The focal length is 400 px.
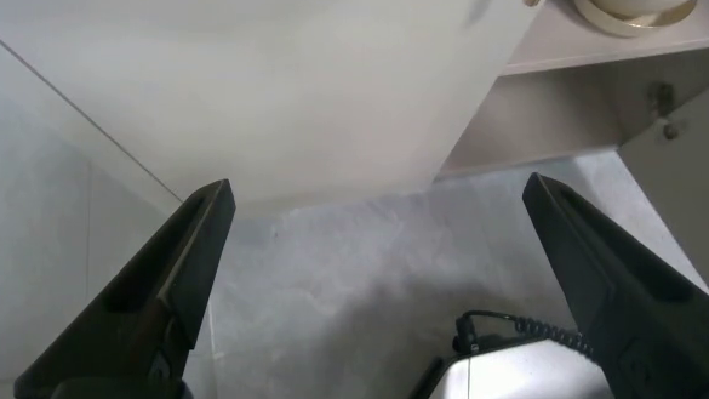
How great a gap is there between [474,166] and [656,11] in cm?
33.3

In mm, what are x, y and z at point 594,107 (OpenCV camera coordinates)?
(463, -178, 764)

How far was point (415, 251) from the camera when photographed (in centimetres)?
78.0

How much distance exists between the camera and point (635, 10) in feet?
1.45

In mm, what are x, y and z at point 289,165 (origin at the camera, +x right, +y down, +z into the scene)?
(-83, -43, 504)

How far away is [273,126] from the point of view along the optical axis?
15.99 inches

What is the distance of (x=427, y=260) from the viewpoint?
0.78 meters

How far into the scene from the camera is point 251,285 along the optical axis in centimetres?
73.8

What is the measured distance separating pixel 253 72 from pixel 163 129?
0.11 meters

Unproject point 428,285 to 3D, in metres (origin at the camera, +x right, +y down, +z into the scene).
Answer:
(0.142, 0.166, 0.761)

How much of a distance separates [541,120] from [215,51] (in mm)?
648

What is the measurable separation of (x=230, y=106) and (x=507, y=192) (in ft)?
2.12

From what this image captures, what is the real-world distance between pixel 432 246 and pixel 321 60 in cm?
53.6

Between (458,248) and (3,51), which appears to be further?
(458,248)

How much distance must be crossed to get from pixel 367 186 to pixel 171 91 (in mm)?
371

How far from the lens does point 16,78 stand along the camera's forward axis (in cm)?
26.7

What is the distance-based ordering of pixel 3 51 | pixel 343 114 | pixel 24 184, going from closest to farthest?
pixel 3 51 → pixel 24 184 → pixel 343 114

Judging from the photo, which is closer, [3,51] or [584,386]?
[3,51]

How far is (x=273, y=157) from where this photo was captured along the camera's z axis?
47.2 centimetres

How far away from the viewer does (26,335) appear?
0.29 meters

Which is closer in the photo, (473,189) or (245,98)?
(245,98)

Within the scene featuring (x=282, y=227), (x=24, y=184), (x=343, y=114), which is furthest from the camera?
(x=282, y=227)

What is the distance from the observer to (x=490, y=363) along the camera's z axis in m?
0.49
